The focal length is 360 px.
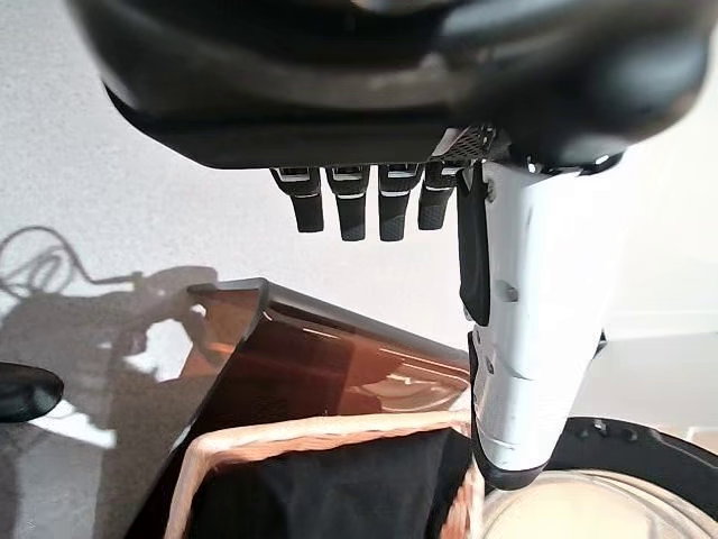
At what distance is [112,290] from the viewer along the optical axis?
0.488 m

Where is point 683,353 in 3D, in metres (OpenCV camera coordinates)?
(0.988, 0.276, 1.098)

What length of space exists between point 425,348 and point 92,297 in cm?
44.1

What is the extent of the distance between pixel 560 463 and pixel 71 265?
25.59 inches

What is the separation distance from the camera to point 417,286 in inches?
34.50

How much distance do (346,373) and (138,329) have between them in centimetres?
34.6

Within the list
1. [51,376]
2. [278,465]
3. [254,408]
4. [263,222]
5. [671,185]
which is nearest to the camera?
[278,465]

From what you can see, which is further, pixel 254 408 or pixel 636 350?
pixel 636 350

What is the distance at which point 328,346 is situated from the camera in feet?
0.999

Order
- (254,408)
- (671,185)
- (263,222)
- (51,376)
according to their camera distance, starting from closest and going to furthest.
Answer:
1. (254,408)
2. (51,376)
3. (263,222)
4. (671,185)

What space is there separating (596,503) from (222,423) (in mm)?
355

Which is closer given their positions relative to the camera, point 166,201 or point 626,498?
point 626,498

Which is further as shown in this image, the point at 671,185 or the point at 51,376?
the point at 671,185

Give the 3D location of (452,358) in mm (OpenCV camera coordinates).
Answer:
(94, 104, 394)

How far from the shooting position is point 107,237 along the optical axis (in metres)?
0.492

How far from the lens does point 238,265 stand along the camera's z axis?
0.604m

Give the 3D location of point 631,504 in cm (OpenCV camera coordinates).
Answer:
(22.9, 20.8, 30.5)

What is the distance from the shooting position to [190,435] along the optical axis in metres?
0.300

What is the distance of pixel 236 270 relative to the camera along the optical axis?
0.599 m

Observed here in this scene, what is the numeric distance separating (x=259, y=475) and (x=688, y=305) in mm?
1449

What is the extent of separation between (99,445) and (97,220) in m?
0.295

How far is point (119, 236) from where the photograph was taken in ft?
1.645

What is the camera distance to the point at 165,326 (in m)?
0.521
